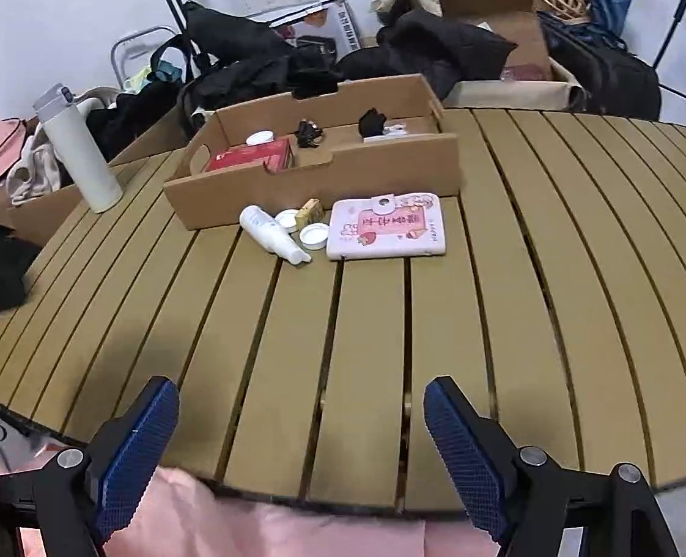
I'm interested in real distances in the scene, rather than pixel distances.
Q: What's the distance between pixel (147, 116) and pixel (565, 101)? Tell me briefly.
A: 86.8 centimeters or so.
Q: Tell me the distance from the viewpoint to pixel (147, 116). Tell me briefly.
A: Pixel (147, 116) sits about 72.9 centimeters away.
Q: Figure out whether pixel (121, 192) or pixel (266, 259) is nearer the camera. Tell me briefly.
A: It looks like pixel (266, 259) is nearer.
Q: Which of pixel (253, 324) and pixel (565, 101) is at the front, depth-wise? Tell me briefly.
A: It's pixel (253, 324).
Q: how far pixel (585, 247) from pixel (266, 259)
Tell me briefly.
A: My estimate is 30.2 centimeters.
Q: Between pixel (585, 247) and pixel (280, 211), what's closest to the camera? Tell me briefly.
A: The nearer one is pixel (585, 247).
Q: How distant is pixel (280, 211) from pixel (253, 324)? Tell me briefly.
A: Around 13.7 centimeters.
